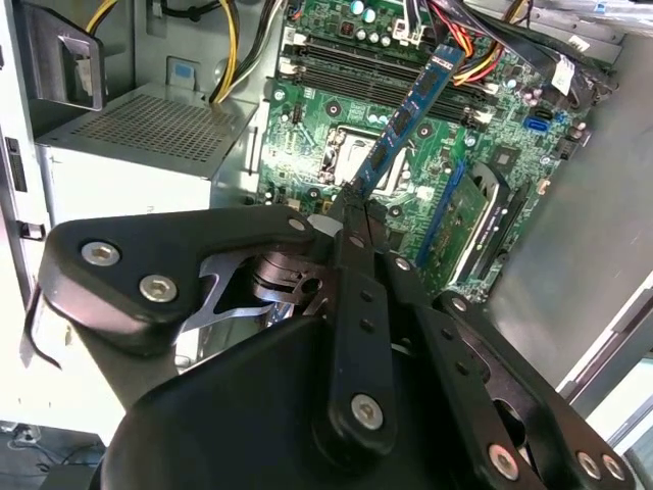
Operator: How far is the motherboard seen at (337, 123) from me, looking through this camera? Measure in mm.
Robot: That's 321 mm.
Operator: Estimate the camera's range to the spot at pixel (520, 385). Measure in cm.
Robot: About 9.7 cm.
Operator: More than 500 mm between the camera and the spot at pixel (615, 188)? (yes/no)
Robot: no
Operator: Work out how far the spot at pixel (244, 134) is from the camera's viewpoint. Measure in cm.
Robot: I'd estimate 28.3 cm.
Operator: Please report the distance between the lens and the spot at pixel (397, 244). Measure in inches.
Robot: Depth: 14.9 in.
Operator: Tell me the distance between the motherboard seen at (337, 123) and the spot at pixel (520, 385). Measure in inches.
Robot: 10.3 in or so.
